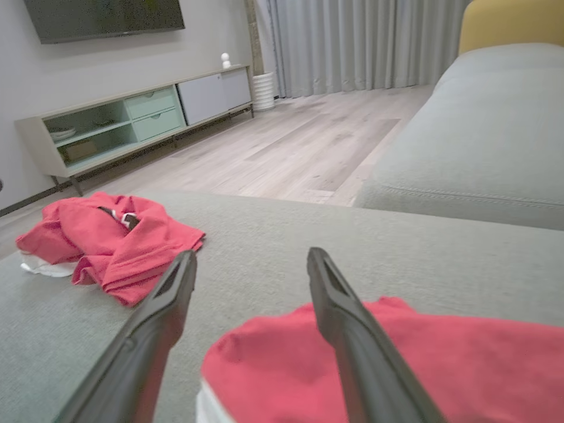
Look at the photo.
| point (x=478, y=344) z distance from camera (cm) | 12 |
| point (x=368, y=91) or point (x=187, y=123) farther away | point (x=368, y=91) |
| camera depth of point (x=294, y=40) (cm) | 350 |
